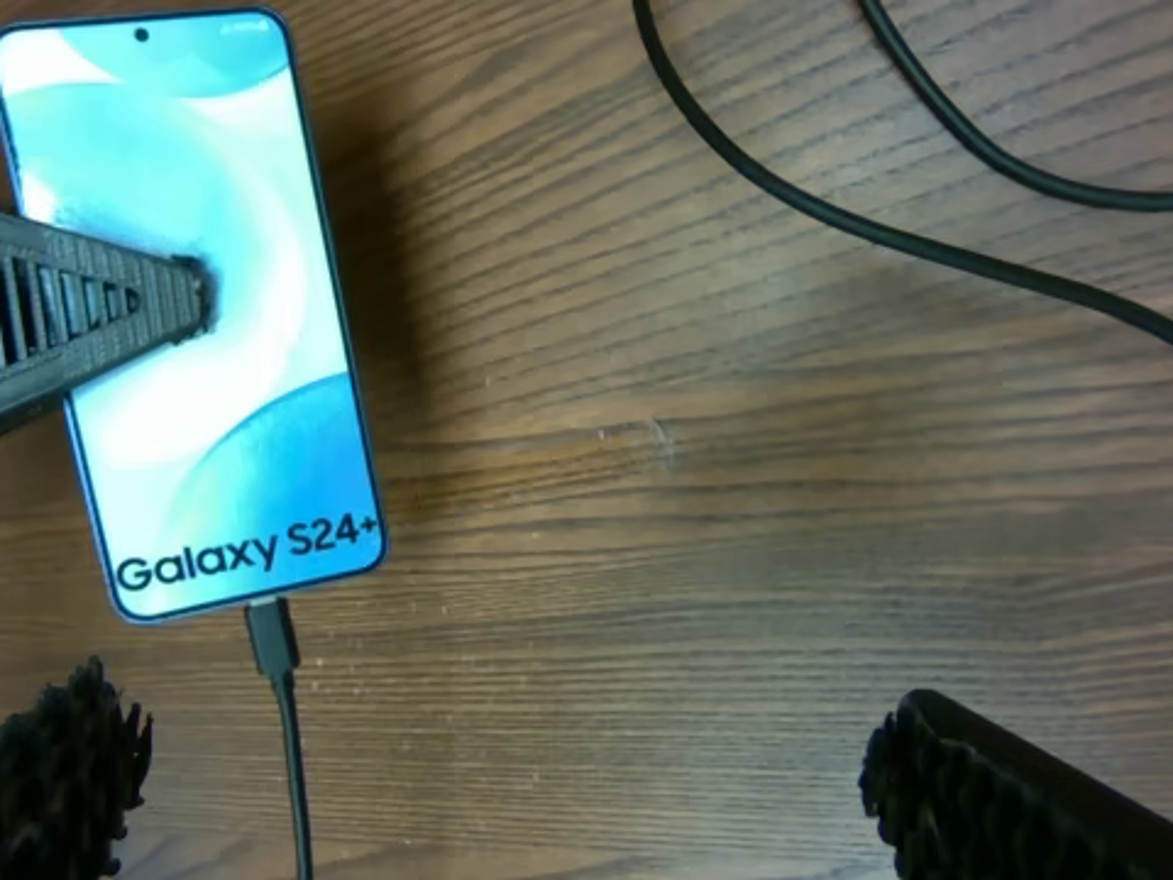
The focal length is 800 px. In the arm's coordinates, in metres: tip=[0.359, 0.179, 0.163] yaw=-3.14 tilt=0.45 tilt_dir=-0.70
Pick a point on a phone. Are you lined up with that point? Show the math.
Phone: at (155, 133)
Going straight down, the gripper lands at: (713, 474)
Offset right in the image ≈ -0.135 m
Offset up in the image ≈ 0.096 m
Image right, in the arm's axes = (cos(yaw), sin(yaw)) = (cos(-3.14), sin(-3.14)) = (-1.000, -0.002)
Image up, in the arm's axes = (-sin(yaw), cos(yaw)) = (0.002, -1.000)
Move = offset right * image right + offset up * image up = -0.135 * (-1.000, -0.002) + 0.096 * (0.002, -1.000) = (0.135, -0.096) m
Goal = tip + move = (0.359, 0.179) + (0.135, -0.096) = (0.494, 0.083) m
Distance to move = sqrt(0.135^2 + (-0.096)^2) = 0.166 m
Lined up (within 0.02 m)? 0.166 >= 0.02, so no
